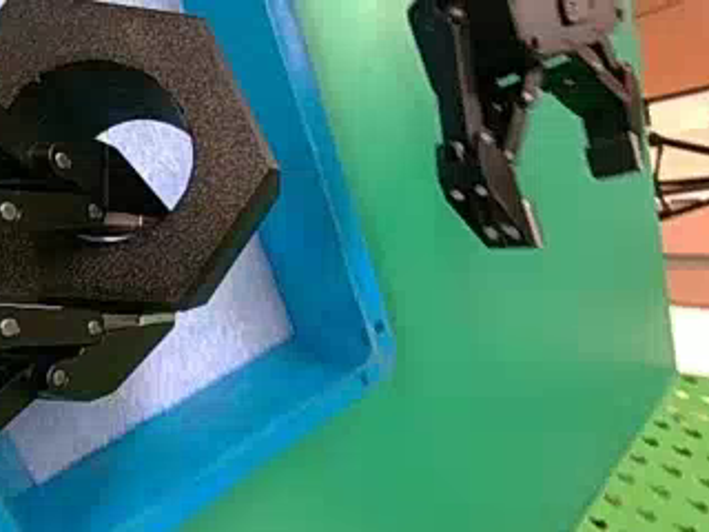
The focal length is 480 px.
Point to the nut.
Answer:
(229, 167)

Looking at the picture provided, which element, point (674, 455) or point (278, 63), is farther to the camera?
point (674, 455)

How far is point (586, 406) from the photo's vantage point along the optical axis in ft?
2.30

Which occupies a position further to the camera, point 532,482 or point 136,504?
point 532,482

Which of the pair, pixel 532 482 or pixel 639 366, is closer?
pixel 532 482

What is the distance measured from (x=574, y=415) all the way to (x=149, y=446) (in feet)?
1.99

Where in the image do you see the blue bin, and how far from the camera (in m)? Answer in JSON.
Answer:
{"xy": [340, 244], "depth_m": 0.302}

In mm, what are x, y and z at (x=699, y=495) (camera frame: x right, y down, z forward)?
(510, 340, 682)

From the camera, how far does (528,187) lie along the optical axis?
1.936ft

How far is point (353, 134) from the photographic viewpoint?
1.403ft

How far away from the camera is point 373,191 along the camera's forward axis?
17.47 inches

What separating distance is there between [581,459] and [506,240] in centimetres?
64.8

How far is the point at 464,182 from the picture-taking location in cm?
18.7

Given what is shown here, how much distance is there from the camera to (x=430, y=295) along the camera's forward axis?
1.619 ft

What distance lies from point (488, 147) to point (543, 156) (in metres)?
0.48

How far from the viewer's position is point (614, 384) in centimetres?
76.0

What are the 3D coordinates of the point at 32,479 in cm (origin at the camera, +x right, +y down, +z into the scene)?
(-18.6, 12.4, 27.8)

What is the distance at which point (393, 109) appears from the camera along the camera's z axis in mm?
454

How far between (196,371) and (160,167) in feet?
0.47
